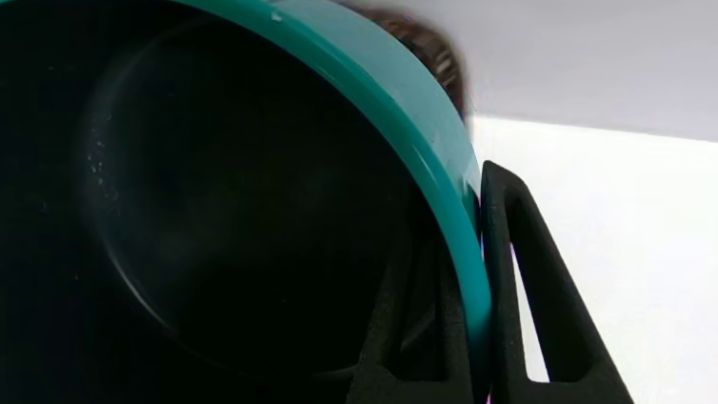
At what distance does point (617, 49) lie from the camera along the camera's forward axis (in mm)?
326

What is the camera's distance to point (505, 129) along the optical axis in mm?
395

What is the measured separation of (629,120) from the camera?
38.7 centimetres

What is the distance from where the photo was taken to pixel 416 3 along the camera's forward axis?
0.322 meters

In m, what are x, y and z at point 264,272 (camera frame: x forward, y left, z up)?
(0.135, 0.020, -0.015)

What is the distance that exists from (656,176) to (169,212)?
33.8 centimetres

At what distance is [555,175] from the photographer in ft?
1.255

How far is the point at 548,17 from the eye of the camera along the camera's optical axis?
1.027ft

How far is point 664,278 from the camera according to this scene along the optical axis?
1.175 ft

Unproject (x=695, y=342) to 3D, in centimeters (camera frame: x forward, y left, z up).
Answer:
(34.5, -19.7, -8.2)

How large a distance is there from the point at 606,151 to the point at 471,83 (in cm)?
9.9

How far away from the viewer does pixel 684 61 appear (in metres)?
0.328

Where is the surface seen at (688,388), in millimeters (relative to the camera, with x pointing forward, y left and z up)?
(337, -188, -106)

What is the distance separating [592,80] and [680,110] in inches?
2.53

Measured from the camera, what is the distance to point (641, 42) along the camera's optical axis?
0.318m
